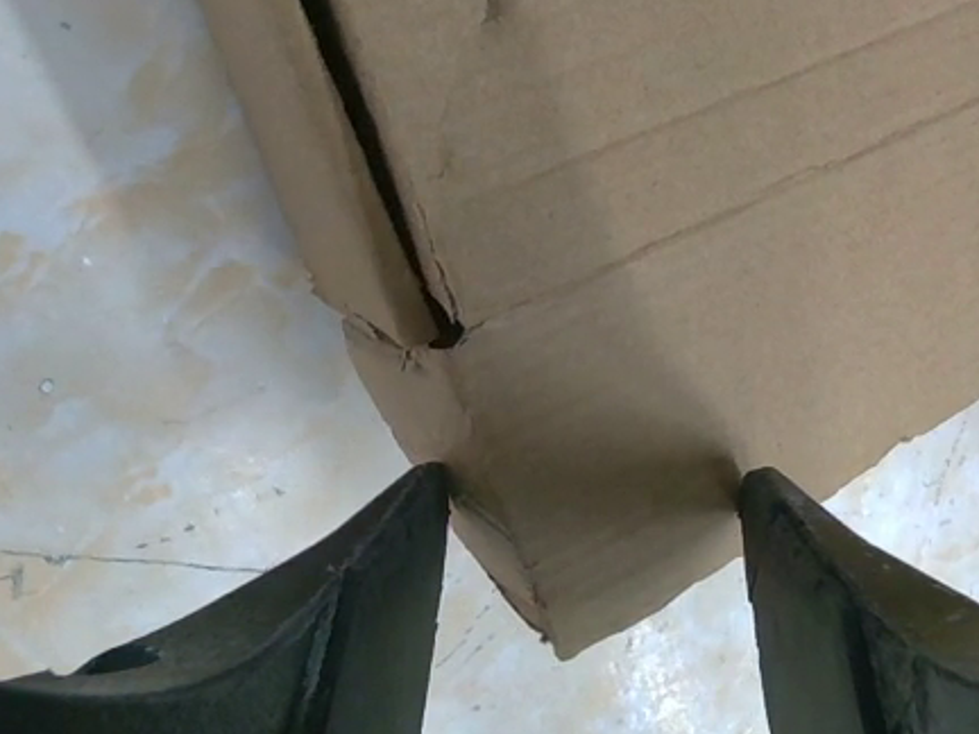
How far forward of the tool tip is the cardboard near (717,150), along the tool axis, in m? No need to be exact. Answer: 0.04
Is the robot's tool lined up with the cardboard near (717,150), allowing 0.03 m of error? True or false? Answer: False
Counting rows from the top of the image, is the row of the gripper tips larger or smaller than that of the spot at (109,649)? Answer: Smaller
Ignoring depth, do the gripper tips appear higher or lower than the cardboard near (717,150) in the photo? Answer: Lower
